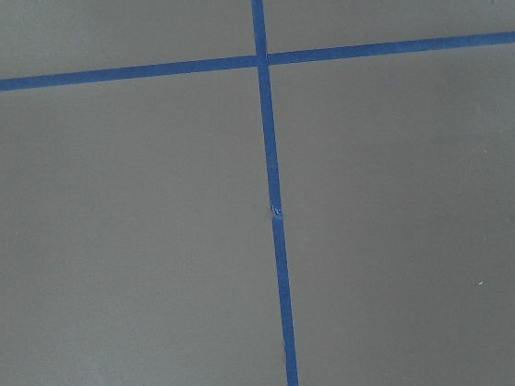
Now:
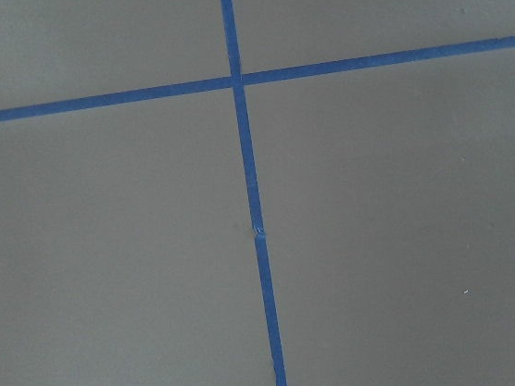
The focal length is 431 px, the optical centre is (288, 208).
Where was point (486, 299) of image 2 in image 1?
[499, 291]
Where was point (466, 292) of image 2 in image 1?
[479, 283]
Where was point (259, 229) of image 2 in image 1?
[277, 210]
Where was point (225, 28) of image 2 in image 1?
[253, 5]
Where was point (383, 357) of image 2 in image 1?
[393, 344]
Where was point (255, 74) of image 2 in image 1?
[280, 54]
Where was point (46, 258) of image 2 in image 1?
[62, 229]
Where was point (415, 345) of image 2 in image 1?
[425, 333]
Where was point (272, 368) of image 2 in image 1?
[283, 349]
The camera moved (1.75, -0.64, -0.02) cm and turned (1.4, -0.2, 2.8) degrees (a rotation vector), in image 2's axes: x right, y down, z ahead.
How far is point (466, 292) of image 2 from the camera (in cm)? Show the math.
Match in image 1: (479, 283)
Lens distortion: small
Corrected for the turn = (479, 283) rotated by (-1.4, 0.2, -2.8) degrees = (485, 284)
Parallax in x = 485 - 466 = 19 px
Pixels from centre = 485 - 288 = 197 px
Depth = (focal length × move right - pixels from centre × move ahead) / parallax = (431 × 1.75 - 197 × (-0.02)) / 19 = (754.25 - (-3.94)) / 19 = 758.19 / 19 = 39.9 cm
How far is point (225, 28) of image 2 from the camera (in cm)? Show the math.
Match in image 1: (253, 5)
Lens distortion: small
Corrected for the turn = (253, 5) rotated by (-1.4, 0.2, -2.8) degrees = (245, 20)
Parallax in x = 245 - 225 = 20 px
Pixels from centre = 245 - 288 = -43 px
Depth = (focal length × move right - pixels from centre × move ahead) / parallax = (431 × 1.75 - (-43) × (-0.02)) / 20 = (754.25 - 0.86) / 20 = 753.39 / 20 = 37.7 cm
